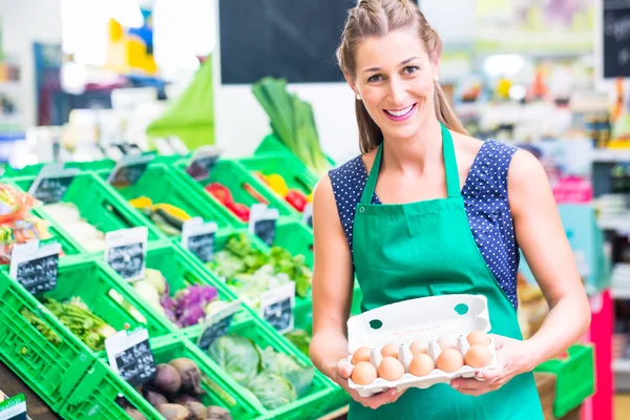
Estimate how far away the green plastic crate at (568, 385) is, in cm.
372.5
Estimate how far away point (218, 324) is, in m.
2.80
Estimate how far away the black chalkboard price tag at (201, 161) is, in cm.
371.7
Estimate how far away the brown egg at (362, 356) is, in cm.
182.1
